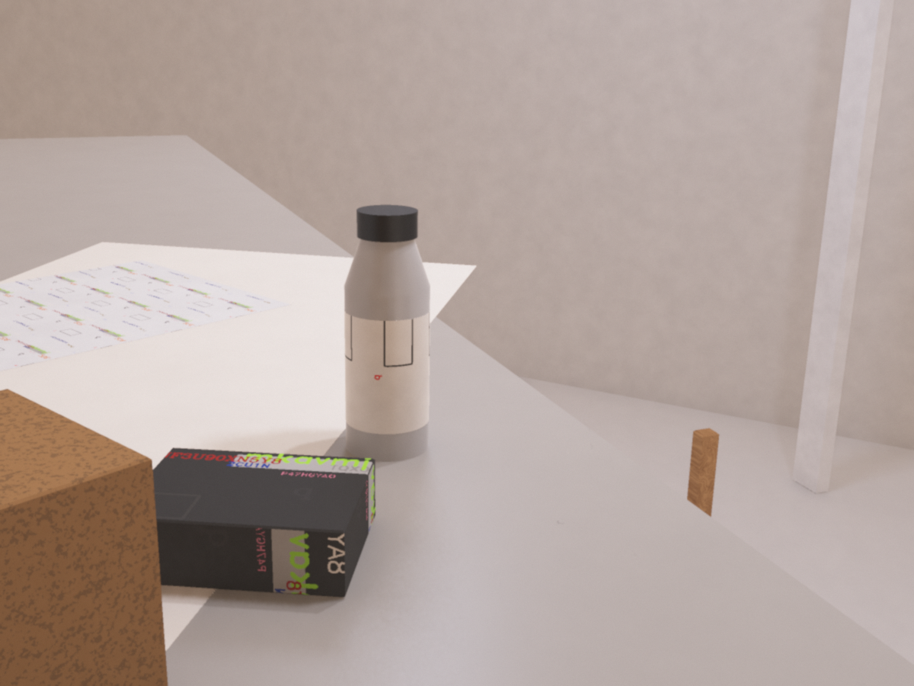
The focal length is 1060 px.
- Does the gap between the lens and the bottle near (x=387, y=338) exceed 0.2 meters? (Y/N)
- Y
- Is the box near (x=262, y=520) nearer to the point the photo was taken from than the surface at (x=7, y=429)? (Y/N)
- N
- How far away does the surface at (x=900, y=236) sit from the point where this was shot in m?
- 2.781 meters or so.
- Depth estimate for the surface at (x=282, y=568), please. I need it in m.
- I'd say 0.407 meters.
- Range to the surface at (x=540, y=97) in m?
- Around 3.157 meters.
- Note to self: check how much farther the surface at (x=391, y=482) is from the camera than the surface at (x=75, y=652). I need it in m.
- 0.203 meters farther.
